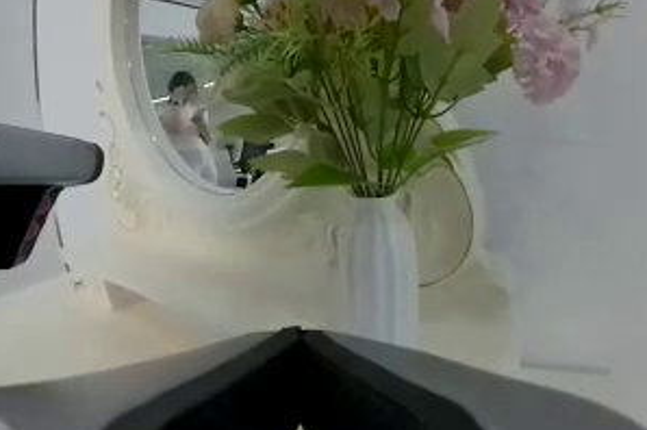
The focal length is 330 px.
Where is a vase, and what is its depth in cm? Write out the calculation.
Location: (376, 242)
Opposite edges: (342, 275), (415, 270)
Size in the image = sqrt((415 - 342)**2 + (275 - 270)**2) = 73 px
Actual size ~ 5.5 cm
Distance = focal length * actual size / size in the image = 330 * 5.5 / 73 = 24.9 cm
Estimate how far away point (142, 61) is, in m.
0.56
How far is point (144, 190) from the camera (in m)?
0.56
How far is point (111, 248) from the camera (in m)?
0.59
